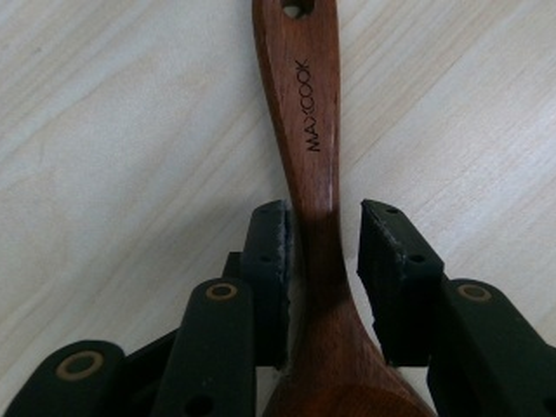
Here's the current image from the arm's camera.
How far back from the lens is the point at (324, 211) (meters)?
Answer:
0.093 m
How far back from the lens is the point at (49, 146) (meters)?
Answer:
0.115 m
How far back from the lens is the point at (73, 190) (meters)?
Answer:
0.116 m
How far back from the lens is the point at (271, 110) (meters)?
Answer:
0.112 m
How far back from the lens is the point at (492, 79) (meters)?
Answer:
0.116 m
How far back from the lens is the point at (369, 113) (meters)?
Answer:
0.116 m
